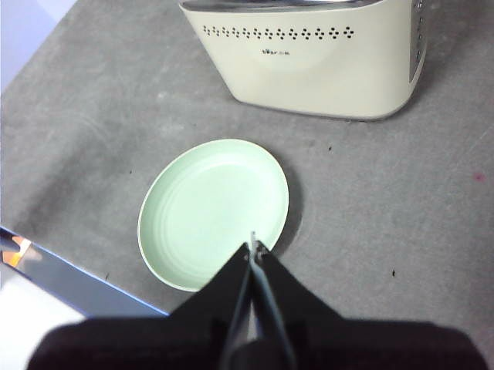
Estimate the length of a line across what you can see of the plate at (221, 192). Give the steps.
Physical span: about 19.6 cm
Edge pixels: (140, 249), (281, 171)
Span in pixels = sqrt((281 - 140)^2 + (249 - 171)^2) = 161 px
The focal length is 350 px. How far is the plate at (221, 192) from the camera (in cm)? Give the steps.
Depth = focal length * physical span / span in pixels = 350 * 19.6 / 161 = 42.6 cm
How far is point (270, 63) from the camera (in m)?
0.385
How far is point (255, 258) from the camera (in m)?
0.113
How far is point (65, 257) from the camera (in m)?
0.495
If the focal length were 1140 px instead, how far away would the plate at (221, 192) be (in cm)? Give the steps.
Depth = focal length * physical span / span in pixels = 1140 * 19.6 / 161 = 138.8 cm
